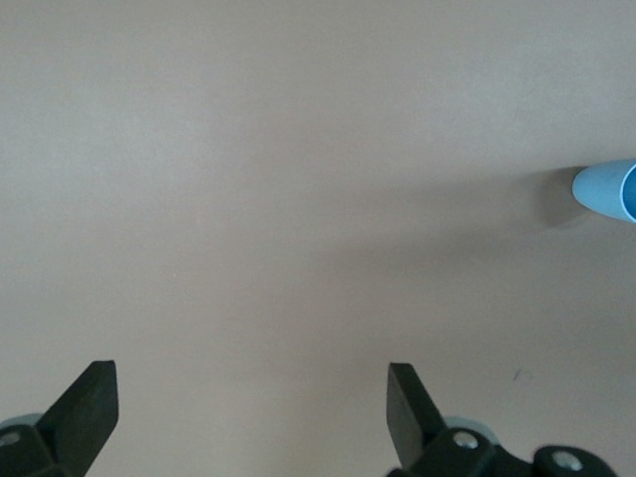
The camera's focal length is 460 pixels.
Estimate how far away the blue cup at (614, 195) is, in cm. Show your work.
Physical span ≈ 6.8 cm
Opposite edges: (614, 161), (614, 217)
Span in the image = 217 − 161 = 56 px
Depth = focal length × physical span ÷ span in the image = 460 × 6.8 ÷ 56 = 55.9 cm
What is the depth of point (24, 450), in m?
0.10
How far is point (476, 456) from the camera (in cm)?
9.9
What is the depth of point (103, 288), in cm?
61.9
